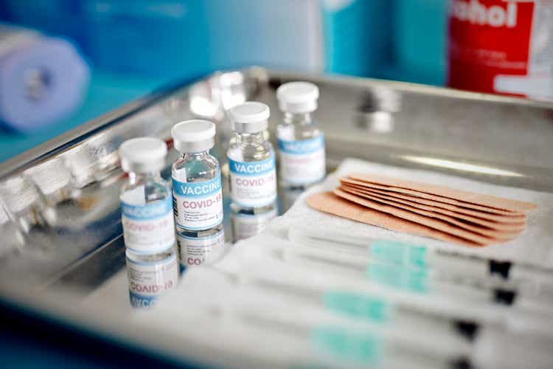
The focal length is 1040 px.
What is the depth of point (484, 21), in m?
0.406
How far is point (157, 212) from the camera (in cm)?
32.8
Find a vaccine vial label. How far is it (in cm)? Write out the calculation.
Pixel: (198, 204)
Edge pixels: (181, 226), (220, 171)
Size in the image = sqrt((220 - 181)**2 + (226 - 171)**2) = 67 px
Real size ~ 2.2 cm
Distance from the camera = focal length * real size / size in the image = 1040 * 2.2 / 67 = 34.1 cm
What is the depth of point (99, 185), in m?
0.366
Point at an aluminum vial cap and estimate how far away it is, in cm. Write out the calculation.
Pixel: (143, 154)
Edge pixels: (119, 156), (167, 153)
Size in the image = sqrt((167 - 119)**2 + (156 - 153)**2) = 48 px
Real size ~ 1.5 cm
Distance from the camera = focal length * real size / size in the image = 1040 * 1.5 / 48 = 32.5 cm
